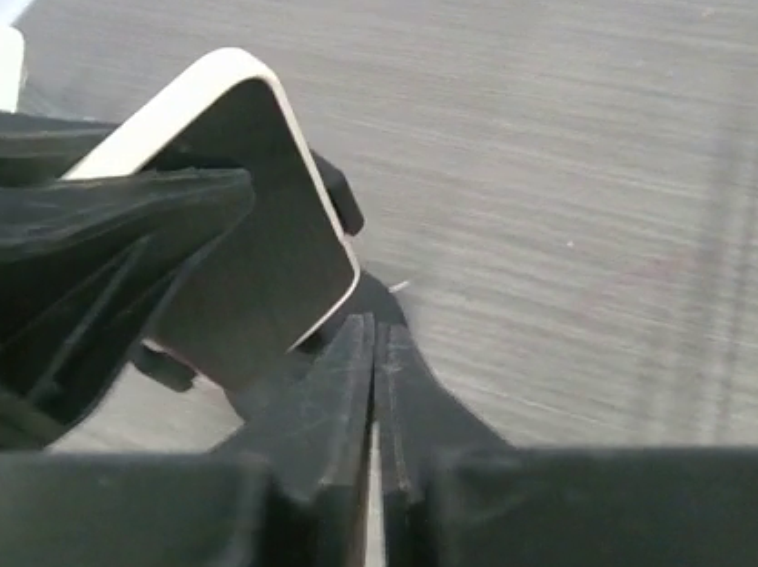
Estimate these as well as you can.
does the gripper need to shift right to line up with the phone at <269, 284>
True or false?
false

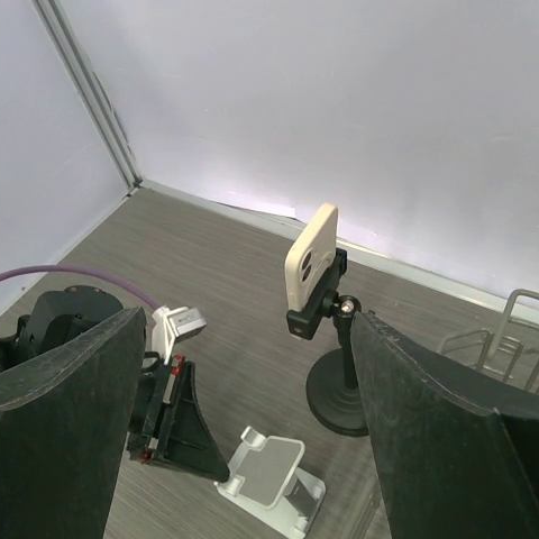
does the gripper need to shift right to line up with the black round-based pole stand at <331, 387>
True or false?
true

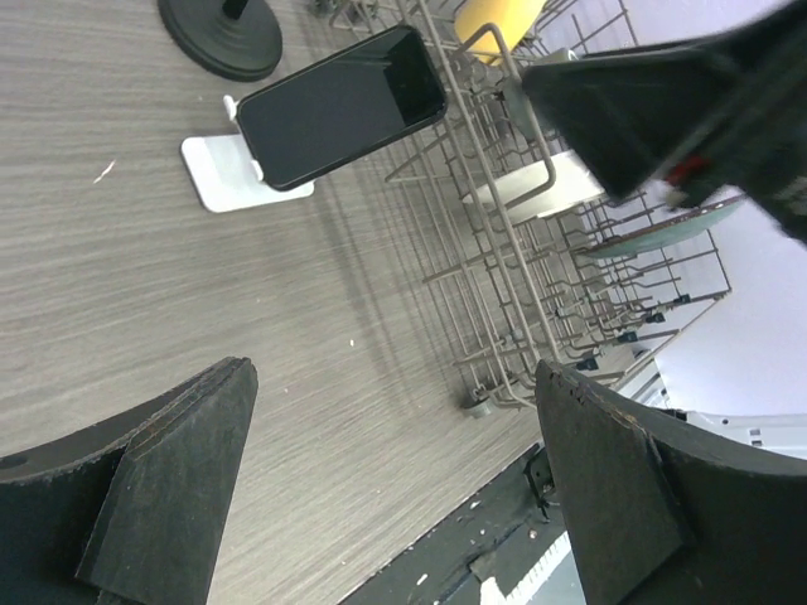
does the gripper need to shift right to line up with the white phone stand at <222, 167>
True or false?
false

